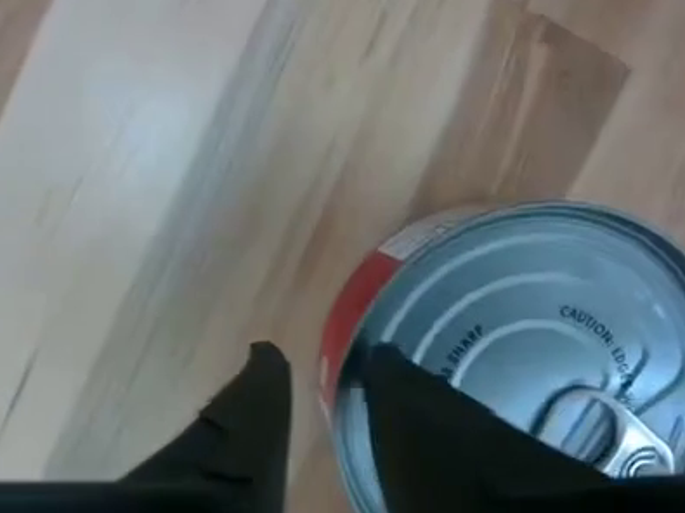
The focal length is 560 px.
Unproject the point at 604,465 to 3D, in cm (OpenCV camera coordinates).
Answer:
(5.1, 4.2, 11.6)

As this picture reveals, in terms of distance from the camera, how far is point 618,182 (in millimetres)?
152

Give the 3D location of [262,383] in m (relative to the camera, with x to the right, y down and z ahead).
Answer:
(-0.012, 0.019, 0.084)

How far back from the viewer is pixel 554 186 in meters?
0.15

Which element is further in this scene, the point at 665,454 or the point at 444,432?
the point at 665,454

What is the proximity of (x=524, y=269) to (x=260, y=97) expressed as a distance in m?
0.07

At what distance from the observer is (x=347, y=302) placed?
12.8 cm

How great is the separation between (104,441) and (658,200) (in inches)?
6.03

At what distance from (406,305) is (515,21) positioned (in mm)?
79

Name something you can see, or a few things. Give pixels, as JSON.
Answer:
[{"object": "red band", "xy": [356, 312]}]

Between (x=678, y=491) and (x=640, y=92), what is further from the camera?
(x=640, y=92)

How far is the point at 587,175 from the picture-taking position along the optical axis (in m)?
0.15

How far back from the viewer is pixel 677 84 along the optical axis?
0.15 metres

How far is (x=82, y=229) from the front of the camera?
128 millimetres

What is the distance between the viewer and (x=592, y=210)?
11.7cm

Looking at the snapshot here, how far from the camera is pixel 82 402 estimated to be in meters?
0.13

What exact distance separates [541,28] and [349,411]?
0.339 feet

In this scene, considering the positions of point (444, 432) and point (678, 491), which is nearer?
point (678, 491)
